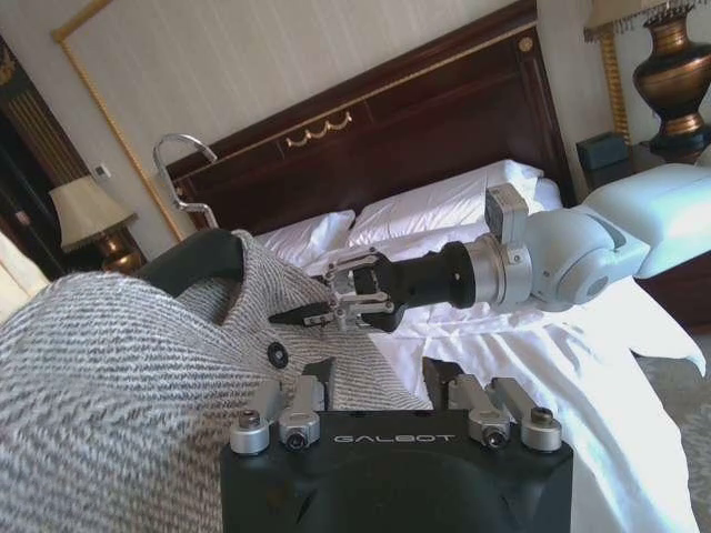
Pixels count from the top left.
Next, the distance between point 586,158 and point 224,87.
A) 0.79 m
B) 3.30 m
C) 1.62 m

C) 1.62 m

Estimate depth: point 600,170.
A) 1.50 m
B) 0.70 m

A) 1.50 m

Between point 24,58 and point 117,108, what's the distance?
A) 1.50 m
B) 0.59 m
C) 0.37 m
D) 0.94 m

B) 0.59 m

Depth comparison between point 117,108 and point 487,63: which is farther?
A) point 117,108
B) point 487,63

A) point 117,108

Given 2 m, is point 24,58 nearer the camera than that?
A) Yes
B) No

B) No

Work out how far point 564,89 is from point 487,63.
A) 0.58 m
B) 1.08 m
C) 0.31 m

C) 0.31 m

Estimate the camera's range to point 564,89.
A) 2.38 m
B) 1.66 m

B) 1.66 m

